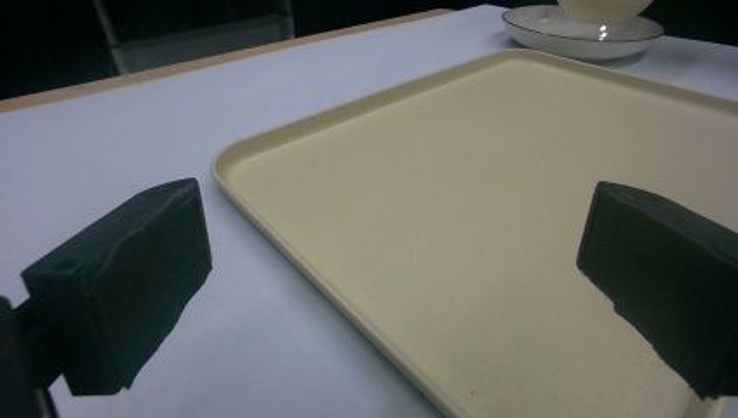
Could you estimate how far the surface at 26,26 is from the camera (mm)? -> 1207
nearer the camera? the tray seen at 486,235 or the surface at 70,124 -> tray seen at 486,235
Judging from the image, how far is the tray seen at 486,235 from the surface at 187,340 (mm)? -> 156
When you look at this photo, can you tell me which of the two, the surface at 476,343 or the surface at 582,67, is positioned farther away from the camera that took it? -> surface at 582,67
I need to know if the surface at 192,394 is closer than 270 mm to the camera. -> Yes.
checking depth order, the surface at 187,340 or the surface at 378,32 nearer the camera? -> surface at 187,340
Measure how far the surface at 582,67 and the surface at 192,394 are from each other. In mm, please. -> 442
